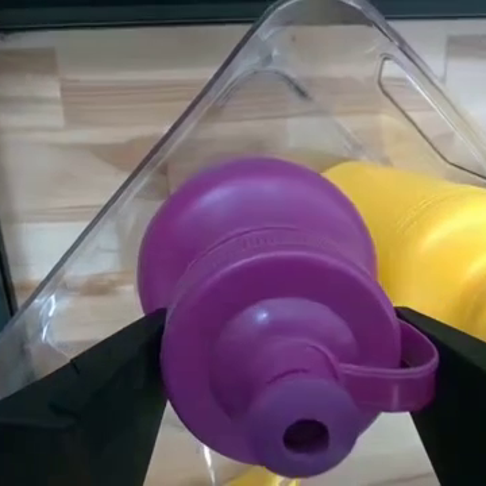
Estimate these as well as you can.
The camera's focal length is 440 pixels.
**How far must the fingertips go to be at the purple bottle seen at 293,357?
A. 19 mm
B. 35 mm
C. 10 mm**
B. 35 mm

